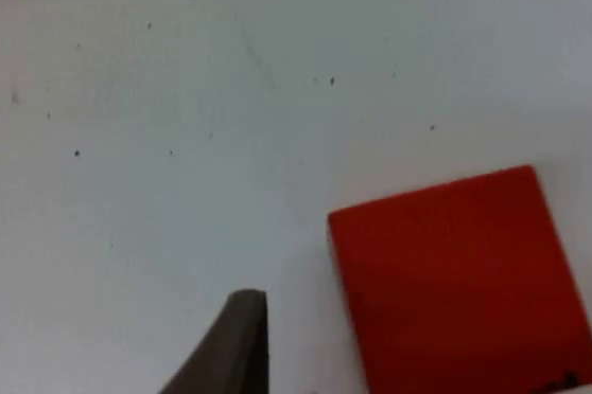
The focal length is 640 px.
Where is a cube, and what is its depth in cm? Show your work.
Location: (462, 284)
Edge pixels: (352, 324), (570, 270)
Span in pixels = sqrt((570 - 352)^2 + (324 - 270)^2) = 225 px
Physical span ≈ 5.0 cm
Depth = focal length * physical span / span in pixels = 640 * 5.0 / 225 = 14.2 cm
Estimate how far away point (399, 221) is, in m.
0.15
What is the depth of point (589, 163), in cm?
20.2
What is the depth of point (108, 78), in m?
0.21
